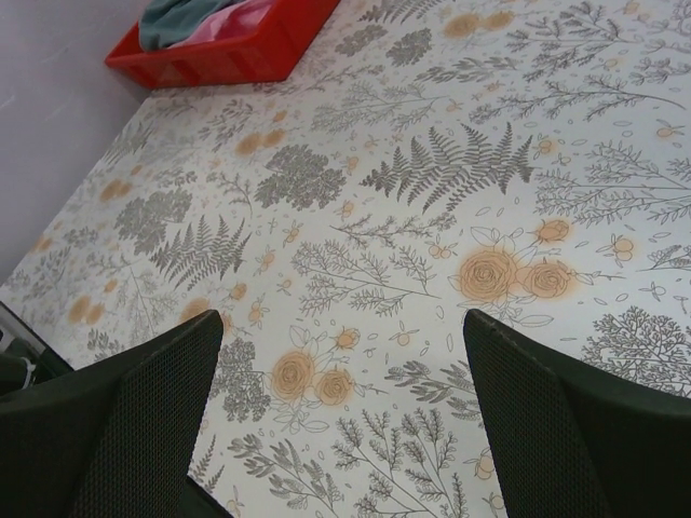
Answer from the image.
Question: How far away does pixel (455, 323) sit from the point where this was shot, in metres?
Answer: Around 0.303 metres.

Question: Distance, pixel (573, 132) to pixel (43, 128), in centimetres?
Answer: Around 80.2 centimetres.

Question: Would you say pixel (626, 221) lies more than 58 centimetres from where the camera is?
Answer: No.

